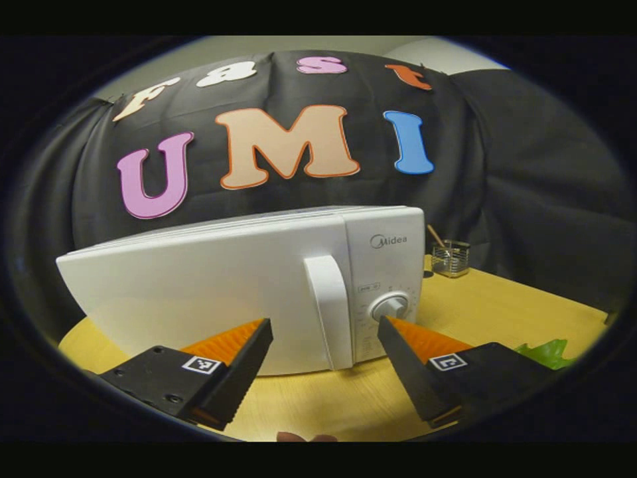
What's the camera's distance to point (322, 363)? Roughly 0.201 meters
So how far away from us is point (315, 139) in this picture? Roughly 0.491 meters
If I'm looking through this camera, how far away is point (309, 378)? Roughly 0.207 meters
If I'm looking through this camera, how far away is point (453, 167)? Roughly 0.569 meters
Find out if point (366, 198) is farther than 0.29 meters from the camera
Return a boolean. True
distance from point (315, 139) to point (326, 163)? Roughly 0.079 meters
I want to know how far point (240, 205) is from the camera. Roughly 0.496 meters
